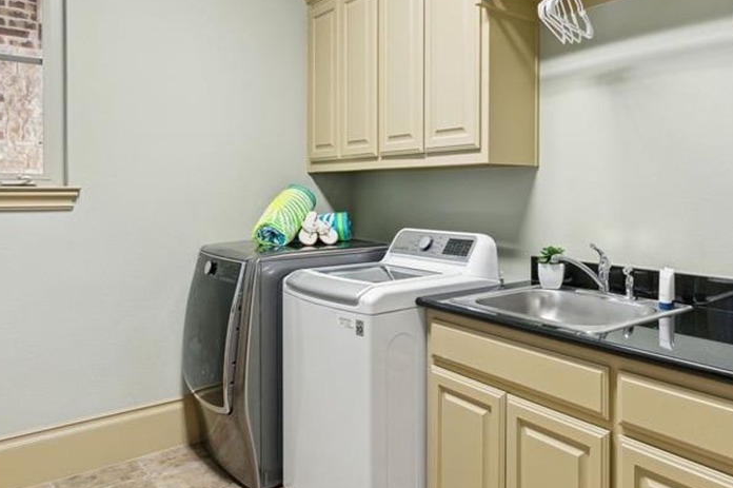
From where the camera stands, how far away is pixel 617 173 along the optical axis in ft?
6.31

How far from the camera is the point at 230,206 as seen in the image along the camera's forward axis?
123 inches

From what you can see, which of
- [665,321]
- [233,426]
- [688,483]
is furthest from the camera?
[233,426]

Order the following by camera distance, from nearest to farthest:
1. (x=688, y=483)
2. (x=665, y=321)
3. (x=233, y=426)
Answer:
(x=688, y=483) < (x=665, y=321) < (x=233, y=426)

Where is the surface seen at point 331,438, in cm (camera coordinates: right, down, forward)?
(-10, 65, 208)

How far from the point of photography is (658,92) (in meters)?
1.77

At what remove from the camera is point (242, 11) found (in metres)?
3.06

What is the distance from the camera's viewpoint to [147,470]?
2831 mm

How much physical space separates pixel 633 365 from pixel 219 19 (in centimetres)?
261

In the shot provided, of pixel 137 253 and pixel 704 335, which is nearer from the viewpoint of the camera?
pixel 704 335

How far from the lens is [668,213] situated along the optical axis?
177 centimetres

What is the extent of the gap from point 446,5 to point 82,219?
6.05 ft

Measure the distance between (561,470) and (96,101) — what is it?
8.02 ft

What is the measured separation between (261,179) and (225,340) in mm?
1010

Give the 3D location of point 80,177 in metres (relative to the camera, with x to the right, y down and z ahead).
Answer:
(-1.23, -0.31, 2.75)

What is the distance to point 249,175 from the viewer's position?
3.16m

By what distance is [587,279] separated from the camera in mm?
2041

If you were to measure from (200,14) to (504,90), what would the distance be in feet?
5.53

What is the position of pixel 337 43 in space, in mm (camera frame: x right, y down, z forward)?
(-138, -1042, 2956)

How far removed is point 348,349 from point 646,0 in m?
1.54

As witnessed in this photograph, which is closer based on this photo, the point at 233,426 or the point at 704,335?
the point at 704,335

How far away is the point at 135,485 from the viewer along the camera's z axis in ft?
8.85

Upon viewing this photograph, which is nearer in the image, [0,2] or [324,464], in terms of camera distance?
[324,464]
